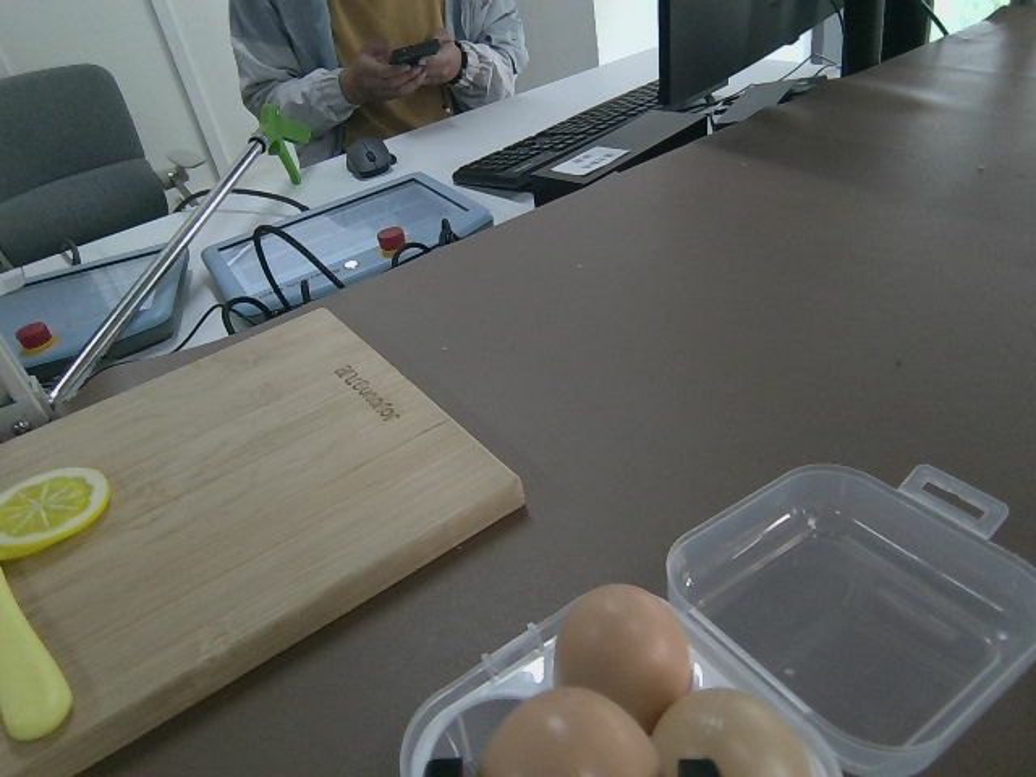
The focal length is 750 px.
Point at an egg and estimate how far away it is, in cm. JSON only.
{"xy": [620, 648], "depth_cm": 22.2}
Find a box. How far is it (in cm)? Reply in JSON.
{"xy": [844, 598], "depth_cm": 28.6}
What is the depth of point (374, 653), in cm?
29.8
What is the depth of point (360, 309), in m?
0.54
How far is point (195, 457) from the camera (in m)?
0.39
